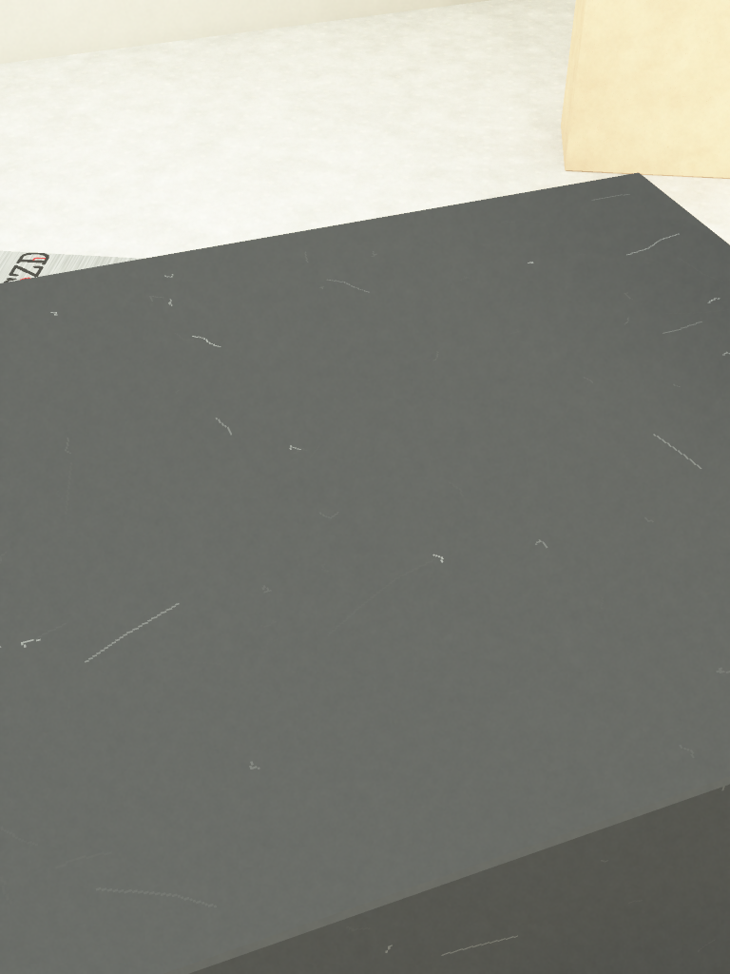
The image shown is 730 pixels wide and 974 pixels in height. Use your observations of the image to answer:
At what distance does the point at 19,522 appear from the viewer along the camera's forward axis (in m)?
0.22

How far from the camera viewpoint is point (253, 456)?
0.788 ft

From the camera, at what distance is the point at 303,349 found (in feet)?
0.89

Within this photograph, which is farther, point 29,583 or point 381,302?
point 381,302

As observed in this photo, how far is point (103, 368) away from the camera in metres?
0.26

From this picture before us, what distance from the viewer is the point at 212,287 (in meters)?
0.29

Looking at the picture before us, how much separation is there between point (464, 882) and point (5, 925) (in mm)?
65

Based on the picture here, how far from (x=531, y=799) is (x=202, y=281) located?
0.551 ft

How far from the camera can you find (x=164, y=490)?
9.12 inches

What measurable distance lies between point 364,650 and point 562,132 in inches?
94.17

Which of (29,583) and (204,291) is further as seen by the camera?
(204,291)

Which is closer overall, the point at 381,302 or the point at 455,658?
the point at 455,658

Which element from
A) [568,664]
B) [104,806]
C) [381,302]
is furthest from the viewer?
[381,302]

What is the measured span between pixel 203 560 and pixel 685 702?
90 mm

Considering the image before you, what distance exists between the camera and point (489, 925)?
0.18 meters

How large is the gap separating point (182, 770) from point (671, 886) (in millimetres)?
86

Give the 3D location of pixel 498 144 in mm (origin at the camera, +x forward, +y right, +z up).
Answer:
(2409, 279, 717)

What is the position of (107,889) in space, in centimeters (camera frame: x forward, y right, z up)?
(16.5, -3.7, -5.8)

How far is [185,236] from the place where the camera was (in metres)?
2.10

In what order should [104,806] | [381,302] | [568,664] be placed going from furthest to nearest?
[381,302] > [568,664] > [104,806]

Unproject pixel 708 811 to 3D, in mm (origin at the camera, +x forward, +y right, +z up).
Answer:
(184, 55, -52)

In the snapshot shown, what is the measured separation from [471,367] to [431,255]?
0.05 metres

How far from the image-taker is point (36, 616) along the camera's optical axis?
0.673ft
